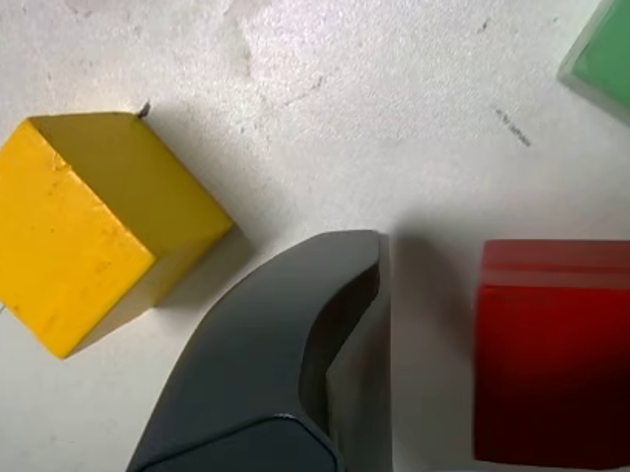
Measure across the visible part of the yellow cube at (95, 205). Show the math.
True span ≈ 5.5 cm
Edges: (0, 300), (160, 142)
Span in the image = √((160 − 0)² + (300 − 142)²) = 225 px
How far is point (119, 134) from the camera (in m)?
0.147
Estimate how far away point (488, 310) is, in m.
0.111
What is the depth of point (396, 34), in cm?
13.7
